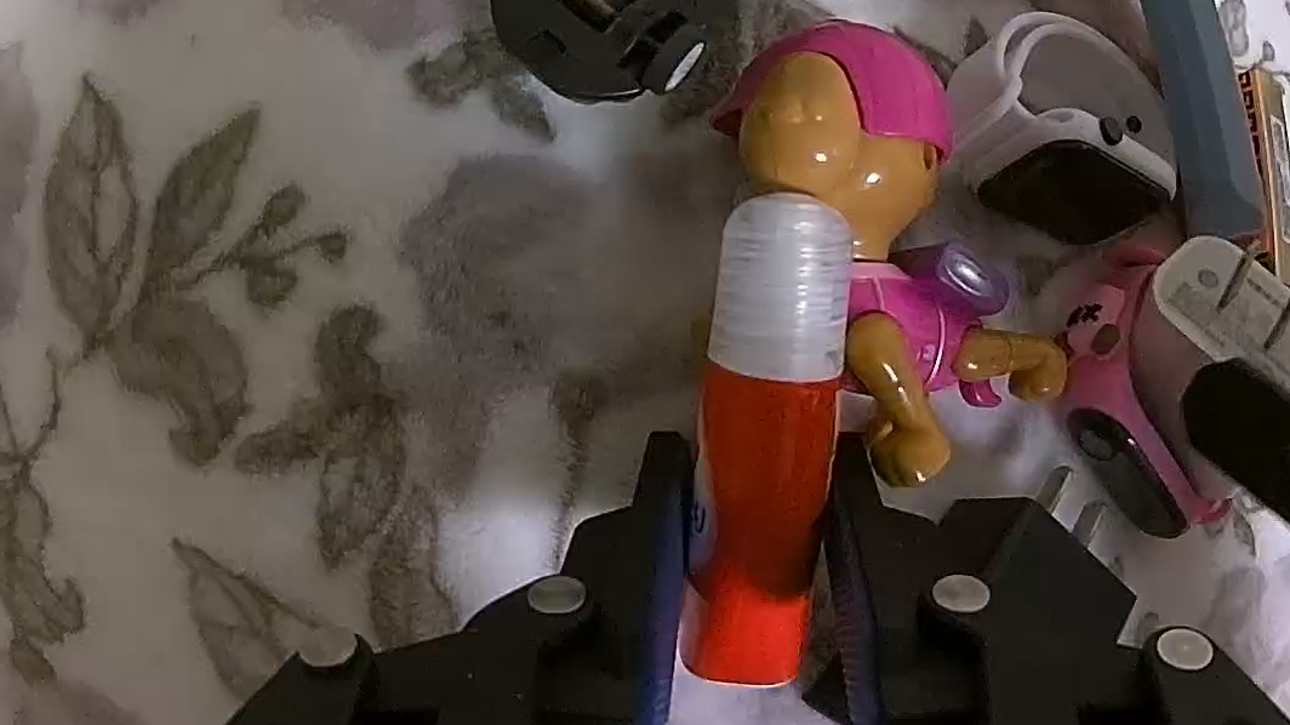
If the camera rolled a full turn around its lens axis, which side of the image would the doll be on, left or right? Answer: right
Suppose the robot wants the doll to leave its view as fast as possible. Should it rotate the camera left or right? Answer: left
